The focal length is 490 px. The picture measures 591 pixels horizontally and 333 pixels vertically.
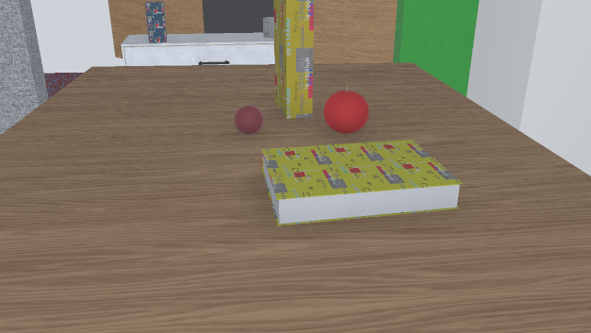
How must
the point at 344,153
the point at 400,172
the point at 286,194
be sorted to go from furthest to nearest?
1. the point at 344,153
2. the point at 400,172
3. the point at 286,194

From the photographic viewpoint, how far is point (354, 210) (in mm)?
456

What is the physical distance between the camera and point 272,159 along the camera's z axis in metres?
0.516

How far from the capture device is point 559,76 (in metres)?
1.478

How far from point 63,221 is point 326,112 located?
0.344m

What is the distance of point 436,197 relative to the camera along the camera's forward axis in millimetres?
466

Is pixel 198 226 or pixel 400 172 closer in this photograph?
pixel 198 226

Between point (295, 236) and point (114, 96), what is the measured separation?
1.770ft

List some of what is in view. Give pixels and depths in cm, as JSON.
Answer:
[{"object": "ball", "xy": [248, 120], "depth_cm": 64.1}, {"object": "book", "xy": [355, 181], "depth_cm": 46.7}, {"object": "box", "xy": [293, 49], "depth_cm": 68.8}]

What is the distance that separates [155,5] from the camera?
1.985 meters

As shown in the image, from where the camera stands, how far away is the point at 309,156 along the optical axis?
20.69 inches

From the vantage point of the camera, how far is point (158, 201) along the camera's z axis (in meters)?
0.489

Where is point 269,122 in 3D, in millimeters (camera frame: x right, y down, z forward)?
(-38, -65, 716)

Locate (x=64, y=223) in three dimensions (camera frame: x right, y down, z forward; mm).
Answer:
(-207, 50, 451)

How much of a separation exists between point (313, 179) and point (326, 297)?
14.2 centimetres

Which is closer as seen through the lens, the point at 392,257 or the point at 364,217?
the point at 392,257

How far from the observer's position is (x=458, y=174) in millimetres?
549

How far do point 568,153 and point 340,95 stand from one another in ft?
4.139
